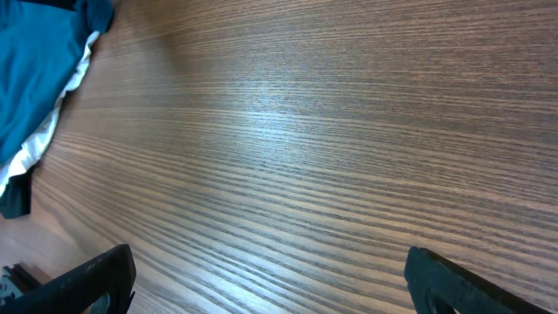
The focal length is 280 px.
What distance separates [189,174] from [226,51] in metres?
0.12

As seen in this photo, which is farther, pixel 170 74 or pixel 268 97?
pixel 170 74

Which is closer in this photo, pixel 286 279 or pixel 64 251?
pixel 286 279

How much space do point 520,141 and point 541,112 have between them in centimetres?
1.6

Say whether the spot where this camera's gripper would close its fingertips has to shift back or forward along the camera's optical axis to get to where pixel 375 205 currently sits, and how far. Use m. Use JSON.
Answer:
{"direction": "forward", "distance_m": 0.080}

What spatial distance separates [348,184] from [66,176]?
408mm

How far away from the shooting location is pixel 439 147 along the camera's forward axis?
159 millimetres

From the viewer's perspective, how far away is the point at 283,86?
8.53 inches

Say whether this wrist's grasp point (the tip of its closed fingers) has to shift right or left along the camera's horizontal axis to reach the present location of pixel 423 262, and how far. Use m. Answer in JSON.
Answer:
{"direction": "right", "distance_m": 0.045}

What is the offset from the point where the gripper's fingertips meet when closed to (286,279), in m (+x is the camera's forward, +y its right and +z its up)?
(0.109, 0.008, -0.054)

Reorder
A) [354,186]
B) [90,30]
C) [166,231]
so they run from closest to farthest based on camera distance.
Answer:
1. [354,186]
2. [166,231]
3. [90,30]

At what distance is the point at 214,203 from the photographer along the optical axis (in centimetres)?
24.6

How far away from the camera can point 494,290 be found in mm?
64

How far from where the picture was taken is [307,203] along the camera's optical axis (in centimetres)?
20.0

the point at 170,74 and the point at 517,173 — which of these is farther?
the point at 170,74

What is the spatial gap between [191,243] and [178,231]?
0.02 m

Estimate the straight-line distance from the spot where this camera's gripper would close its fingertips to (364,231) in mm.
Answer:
101

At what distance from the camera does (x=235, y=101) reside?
0.24 metres

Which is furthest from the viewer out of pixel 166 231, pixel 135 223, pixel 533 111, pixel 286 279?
pixel 135 223

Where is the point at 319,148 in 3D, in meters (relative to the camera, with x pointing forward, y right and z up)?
(0.198, 0.030, 0.005)

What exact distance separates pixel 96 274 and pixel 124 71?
325 mm

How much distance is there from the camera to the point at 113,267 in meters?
0.08

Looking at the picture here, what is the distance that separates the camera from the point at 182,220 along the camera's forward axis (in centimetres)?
26.6

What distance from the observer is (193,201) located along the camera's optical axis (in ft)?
0.85

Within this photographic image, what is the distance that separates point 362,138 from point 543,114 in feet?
0.29

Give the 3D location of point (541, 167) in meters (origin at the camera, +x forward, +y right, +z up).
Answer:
(0.136, 0.129, -0.005)

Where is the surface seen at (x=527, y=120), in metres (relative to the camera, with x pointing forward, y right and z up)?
(0.140, 0.125, 0.018)
